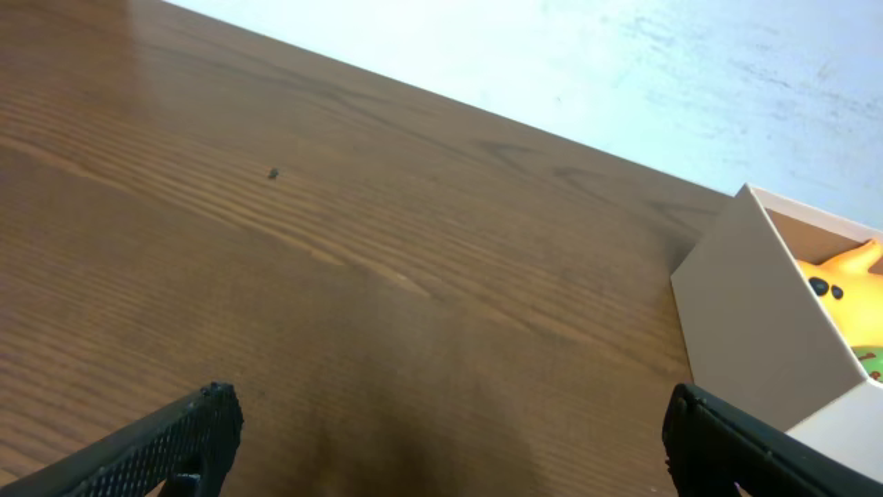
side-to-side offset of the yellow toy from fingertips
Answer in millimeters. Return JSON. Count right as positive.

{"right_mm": 287}

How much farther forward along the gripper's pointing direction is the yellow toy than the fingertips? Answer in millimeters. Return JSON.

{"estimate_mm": 202}

